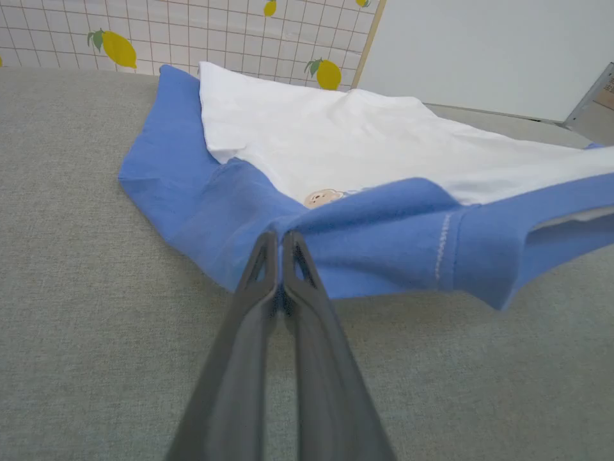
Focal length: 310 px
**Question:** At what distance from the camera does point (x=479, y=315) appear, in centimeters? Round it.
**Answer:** ~25 centimeters

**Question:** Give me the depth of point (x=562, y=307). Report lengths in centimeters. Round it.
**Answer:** ~28 centimeters

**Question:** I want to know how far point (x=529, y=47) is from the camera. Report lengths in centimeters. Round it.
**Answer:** ~116 centimeters

